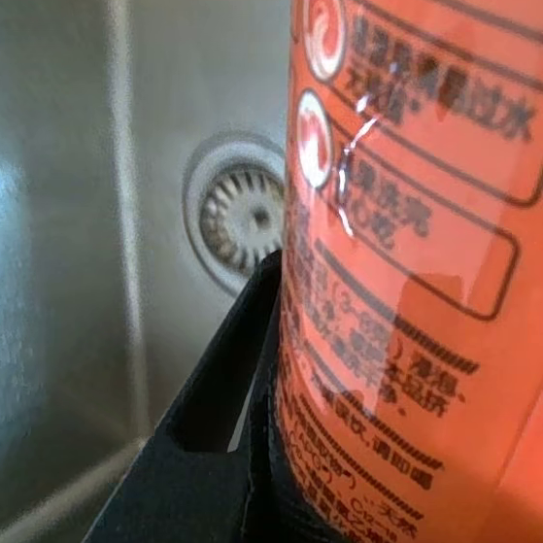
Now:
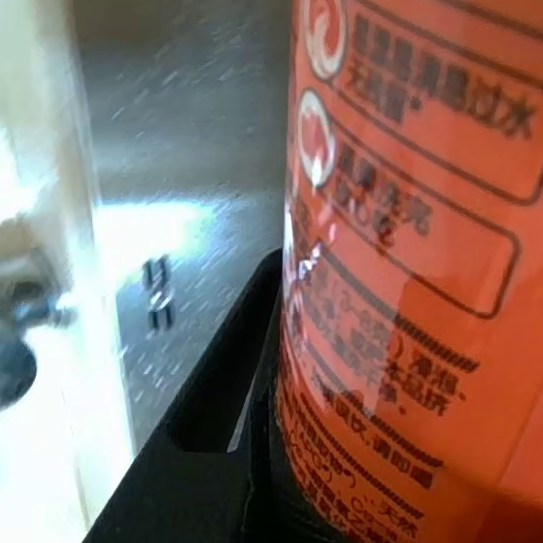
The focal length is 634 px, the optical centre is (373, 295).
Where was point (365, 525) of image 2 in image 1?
on the gripper
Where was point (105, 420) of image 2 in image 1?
out of view
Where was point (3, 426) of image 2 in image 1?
out of view
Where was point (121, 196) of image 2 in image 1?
out of view
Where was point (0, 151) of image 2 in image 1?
out of view
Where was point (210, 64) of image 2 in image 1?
out of view
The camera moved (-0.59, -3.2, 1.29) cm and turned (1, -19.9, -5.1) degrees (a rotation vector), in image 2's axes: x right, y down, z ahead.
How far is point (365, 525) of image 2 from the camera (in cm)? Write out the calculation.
In image 1: it moves with the camera, so can't triangulate
Depth by eye ≈ 7.0 cm
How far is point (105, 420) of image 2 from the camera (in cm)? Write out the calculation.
In image 1: out of view, so can't triangulate
Depth by eye ≈ 40.6 cm
